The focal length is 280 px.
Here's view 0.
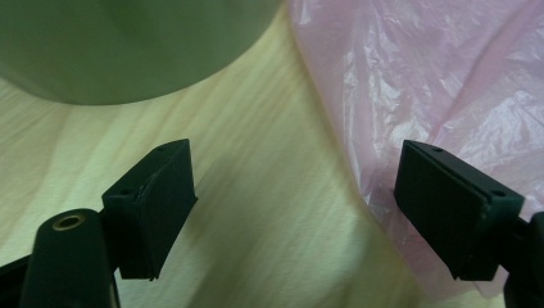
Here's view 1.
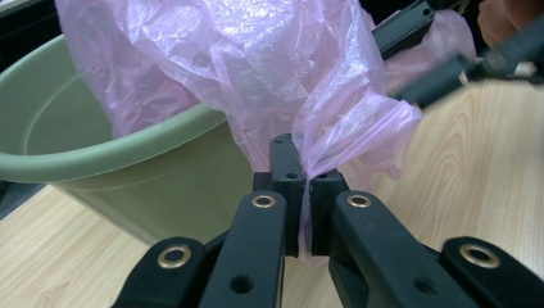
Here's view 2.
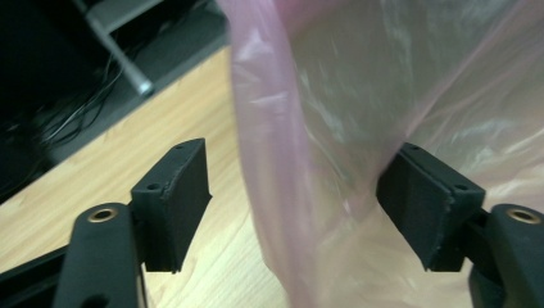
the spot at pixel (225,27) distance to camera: 1.811 metres
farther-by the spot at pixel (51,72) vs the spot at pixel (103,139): 1.013 metres
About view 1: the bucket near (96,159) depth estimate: 0.108 metres
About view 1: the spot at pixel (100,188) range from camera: 0.134 metres
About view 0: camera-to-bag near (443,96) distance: 0.122 metres
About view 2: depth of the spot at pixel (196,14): 2.007 metres
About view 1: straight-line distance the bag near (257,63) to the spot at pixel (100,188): 0.098 metres
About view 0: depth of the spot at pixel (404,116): 0.118 metres
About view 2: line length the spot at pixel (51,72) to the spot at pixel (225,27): 0.996 metres
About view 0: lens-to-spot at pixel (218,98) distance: 0.121 metres
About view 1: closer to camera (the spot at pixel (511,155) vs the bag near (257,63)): the bag near (257,63)
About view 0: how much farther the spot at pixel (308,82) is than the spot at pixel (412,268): 0.030 metres
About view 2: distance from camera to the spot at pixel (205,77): 0.398 metres
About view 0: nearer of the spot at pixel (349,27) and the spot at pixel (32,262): the spot at pixel (32,262)
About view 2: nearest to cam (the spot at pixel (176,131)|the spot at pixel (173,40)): the spot at pixel (176,131)
